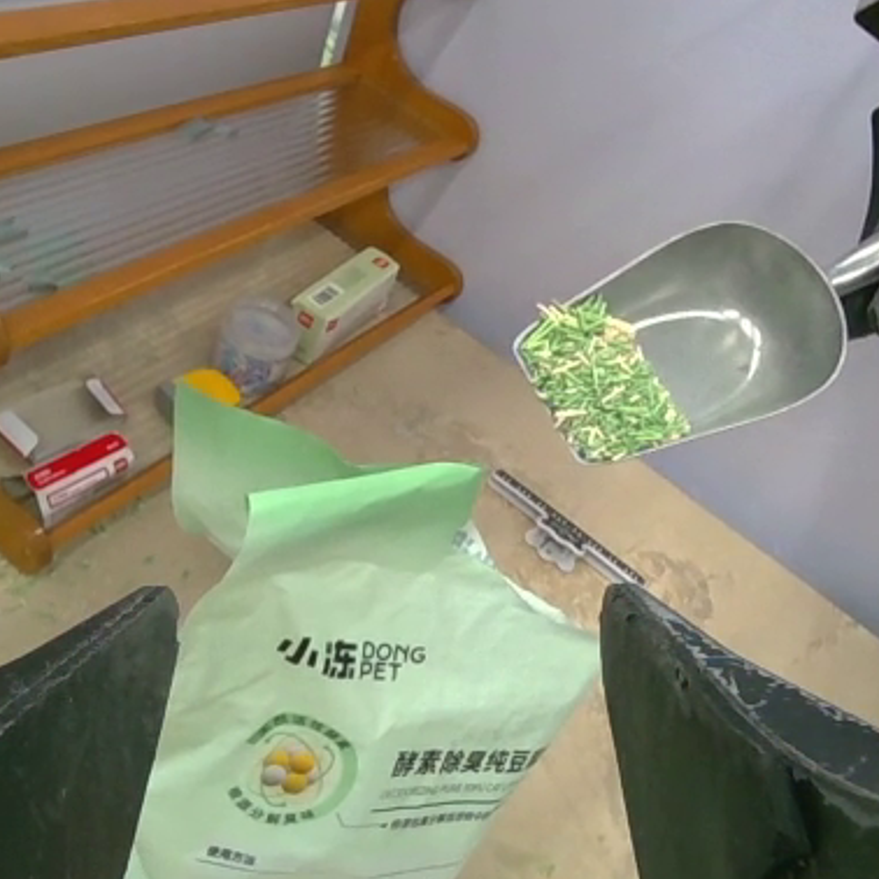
**Is the bag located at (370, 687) beyond where the jaws end up after a 0.1 m advance along their pointing direction?**
no

**What lateral offset do the fingertips have to make up to be aligned with the grey metal scoop? Report lengths in m.**
right: 0.132 m

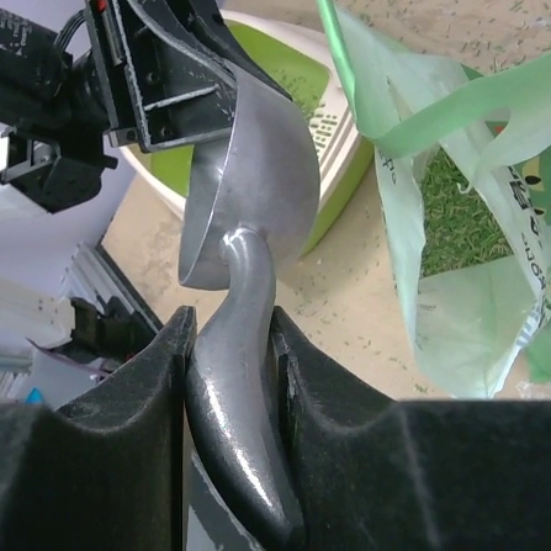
**Is the grey metal scoop beyond where the jaws end up after a 0.08 m advance along their pointing direction?**
no

**What lateral offset do the fingertips have to make up to be aligned with the grey metal scoop? Report lengths in m.**
right: 0.007 m

